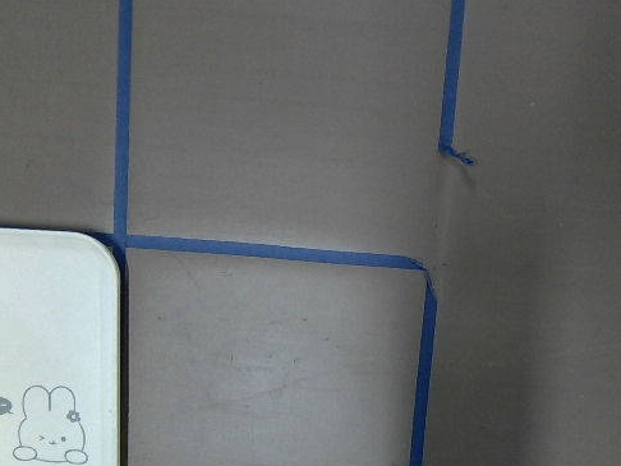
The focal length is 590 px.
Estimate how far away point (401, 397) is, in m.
0.47
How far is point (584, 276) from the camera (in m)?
0.45
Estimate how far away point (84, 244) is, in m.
0.45
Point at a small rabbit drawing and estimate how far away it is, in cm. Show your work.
Pixel: (50, 432)
Edge pixels: (50, 461), (55, 387)
Size in the image = √((55 - 50)² + (461 - 387)²) = 74 px
Real size ≈ 6.1 cm
Distance from the camera = focal length × real size / size in the image = 590 × 6.1 / 74 = 48.6 cm
